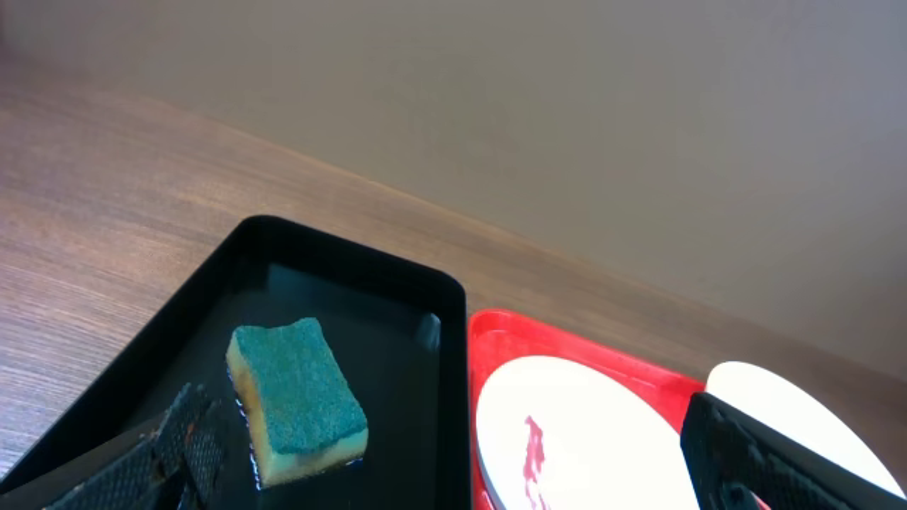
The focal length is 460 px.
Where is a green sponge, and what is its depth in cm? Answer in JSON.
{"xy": [301, 405], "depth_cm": 24.8}
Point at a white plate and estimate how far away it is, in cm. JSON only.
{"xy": [612, 466], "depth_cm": 33.6}
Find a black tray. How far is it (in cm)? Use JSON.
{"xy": [285, 274], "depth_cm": 38.0}
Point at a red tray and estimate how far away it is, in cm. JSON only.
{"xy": [508, 337], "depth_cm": 42.2}
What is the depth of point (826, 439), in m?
0.442
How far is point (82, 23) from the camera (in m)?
0.523
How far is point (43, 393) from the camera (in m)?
0.231
